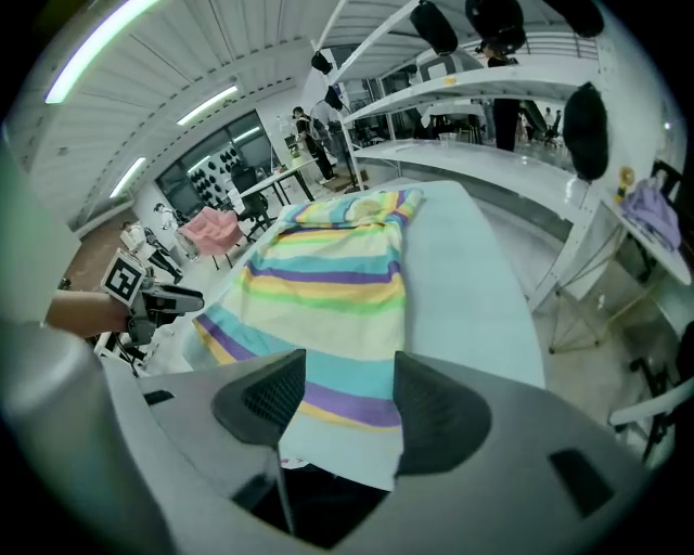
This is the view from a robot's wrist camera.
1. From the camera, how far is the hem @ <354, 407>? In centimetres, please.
About 13.3cm
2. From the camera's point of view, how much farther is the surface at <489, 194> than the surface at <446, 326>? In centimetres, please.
About 87.3cm
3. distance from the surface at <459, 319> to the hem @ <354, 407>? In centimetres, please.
About 14.7cm
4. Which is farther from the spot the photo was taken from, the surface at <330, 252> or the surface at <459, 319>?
The surface at <330, 252>
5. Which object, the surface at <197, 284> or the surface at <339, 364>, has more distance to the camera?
The surface at <197, 284>
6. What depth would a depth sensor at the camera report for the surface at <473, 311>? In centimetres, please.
About 16.2cm
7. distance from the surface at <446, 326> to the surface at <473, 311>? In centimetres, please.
About 3.9cm
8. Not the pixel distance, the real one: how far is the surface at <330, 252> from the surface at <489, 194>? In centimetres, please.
About 154.1cm
